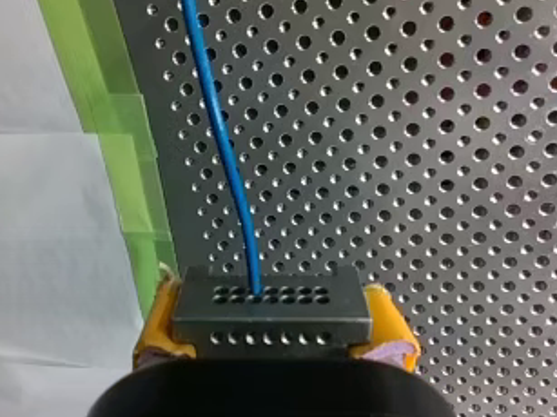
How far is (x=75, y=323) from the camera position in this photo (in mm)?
494

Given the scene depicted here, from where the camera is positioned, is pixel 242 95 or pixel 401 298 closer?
pixel 242 95

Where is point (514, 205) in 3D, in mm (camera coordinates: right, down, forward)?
(153, -2, 361)

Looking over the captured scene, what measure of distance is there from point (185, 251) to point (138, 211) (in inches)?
1.86

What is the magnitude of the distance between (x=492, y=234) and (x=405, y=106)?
108 millimetres

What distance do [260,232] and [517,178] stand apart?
0.177 metres

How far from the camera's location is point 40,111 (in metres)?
0.386

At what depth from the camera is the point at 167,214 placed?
408mm

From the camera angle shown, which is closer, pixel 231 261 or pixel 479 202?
pixel 479 202

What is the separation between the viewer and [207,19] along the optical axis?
1.095 feet

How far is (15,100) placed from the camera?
0.386 m

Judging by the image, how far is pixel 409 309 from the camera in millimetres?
410

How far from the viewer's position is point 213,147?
1.228 feet

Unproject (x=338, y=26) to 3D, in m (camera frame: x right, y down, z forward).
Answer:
(0.035, -0.106, 0.323)

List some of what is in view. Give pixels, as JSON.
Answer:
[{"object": "blue cable", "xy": [227, 155]}, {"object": "grey perforated connector", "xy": [271, 300]}]

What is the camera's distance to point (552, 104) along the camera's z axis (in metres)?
0.324

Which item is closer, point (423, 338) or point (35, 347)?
point (423, 338)

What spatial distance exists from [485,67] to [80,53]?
0.252m
